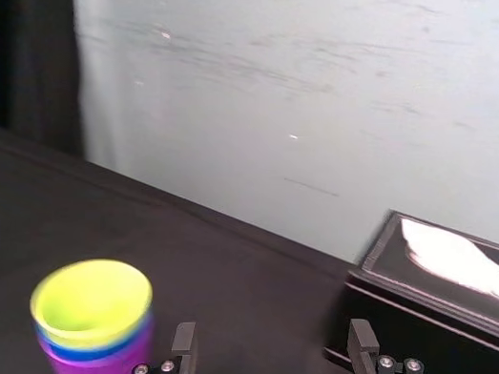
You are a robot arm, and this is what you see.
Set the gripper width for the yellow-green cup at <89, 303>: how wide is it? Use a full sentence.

In reality, the yellow-green cup at <89, 303> is 0.07 metres wide.

